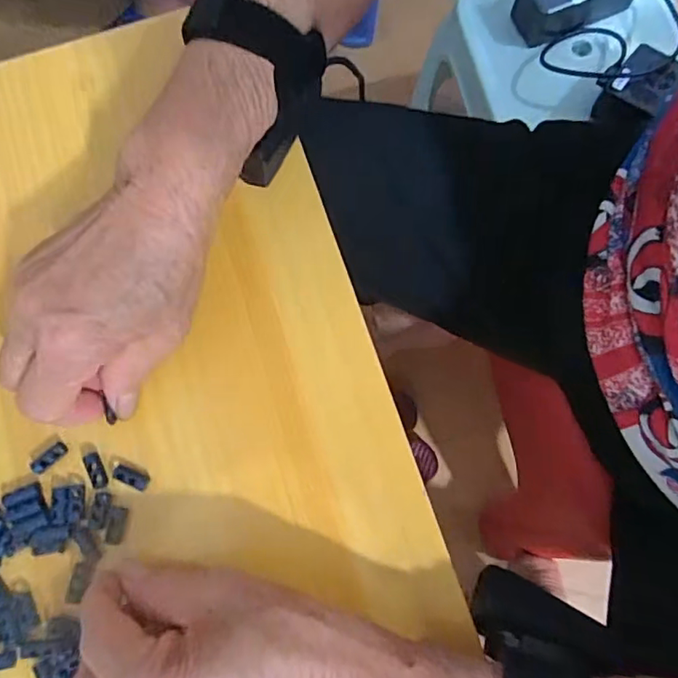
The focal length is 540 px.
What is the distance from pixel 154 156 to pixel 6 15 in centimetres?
98.3

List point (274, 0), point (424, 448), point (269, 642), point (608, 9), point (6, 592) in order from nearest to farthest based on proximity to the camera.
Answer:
point (269, 642), point (274, 0), point (6, 592), point (608, 9), point (424, 448)

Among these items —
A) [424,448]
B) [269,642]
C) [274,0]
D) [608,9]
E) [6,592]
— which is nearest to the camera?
[269,642]

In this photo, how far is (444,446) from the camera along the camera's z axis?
80.7 cm

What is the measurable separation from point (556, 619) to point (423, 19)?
0.858 m

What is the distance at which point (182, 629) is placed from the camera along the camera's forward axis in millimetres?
220

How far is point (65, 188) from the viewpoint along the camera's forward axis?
317mm

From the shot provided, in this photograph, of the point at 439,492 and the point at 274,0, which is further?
the point at 439,492

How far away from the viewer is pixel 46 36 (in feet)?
3.108

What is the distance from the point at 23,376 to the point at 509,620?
0.841ft

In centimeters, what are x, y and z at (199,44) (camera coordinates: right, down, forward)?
(-6.1, -12.9, 23.8)

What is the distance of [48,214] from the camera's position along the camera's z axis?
1.026 feet

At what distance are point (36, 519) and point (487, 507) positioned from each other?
0.618 meters

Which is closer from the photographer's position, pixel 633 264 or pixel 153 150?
pixel 153 150

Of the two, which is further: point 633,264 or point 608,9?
point 608,9

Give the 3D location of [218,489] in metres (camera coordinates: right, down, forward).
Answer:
(-0.062, 0.078, 0.281)

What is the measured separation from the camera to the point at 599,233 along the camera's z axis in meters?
0.334

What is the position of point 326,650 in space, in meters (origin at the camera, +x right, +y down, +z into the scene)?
(-0.005, 0.122, 0.213)

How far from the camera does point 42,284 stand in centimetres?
22.8

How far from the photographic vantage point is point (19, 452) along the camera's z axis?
0.285 meters

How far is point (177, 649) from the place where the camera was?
208 millimetres

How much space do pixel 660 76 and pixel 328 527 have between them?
0.533m

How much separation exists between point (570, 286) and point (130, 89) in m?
0.324
